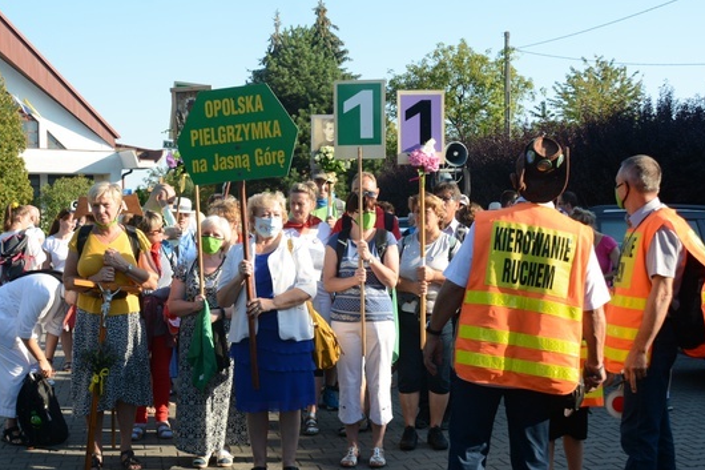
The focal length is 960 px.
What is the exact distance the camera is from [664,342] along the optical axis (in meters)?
5.34

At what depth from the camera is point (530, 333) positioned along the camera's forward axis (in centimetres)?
470

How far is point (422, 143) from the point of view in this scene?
9.12 metres

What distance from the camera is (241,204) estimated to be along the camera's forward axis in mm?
6732

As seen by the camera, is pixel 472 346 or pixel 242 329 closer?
pixel 472 346

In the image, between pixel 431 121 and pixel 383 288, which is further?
pixel 431 121

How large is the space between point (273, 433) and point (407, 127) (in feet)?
10.1

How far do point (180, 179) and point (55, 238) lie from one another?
2.84m

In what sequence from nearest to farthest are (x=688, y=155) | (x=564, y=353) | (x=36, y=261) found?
(x=564, y=353) < (x=36, y=261) < (x=688, y=155)

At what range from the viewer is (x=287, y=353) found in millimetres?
6669

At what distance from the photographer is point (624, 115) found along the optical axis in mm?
26307

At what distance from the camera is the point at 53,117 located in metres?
66.9

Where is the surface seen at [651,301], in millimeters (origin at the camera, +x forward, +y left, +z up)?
(5184, -1581, -354)

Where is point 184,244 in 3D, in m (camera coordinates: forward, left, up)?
(8.64, 1.52, -0.08)

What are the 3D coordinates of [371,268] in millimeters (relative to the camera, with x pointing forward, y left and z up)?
(7469, -148, -258)

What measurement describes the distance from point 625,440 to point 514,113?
61.1m

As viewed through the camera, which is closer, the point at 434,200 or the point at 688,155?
the point at 434,200

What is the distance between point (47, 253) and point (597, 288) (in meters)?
7.56

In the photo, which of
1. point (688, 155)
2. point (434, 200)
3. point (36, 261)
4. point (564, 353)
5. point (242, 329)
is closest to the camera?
point (564, 353)

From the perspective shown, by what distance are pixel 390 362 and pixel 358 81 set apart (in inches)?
102

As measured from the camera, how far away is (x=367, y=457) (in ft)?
24.7

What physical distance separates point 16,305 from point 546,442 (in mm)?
4694

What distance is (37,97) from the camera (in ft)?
217
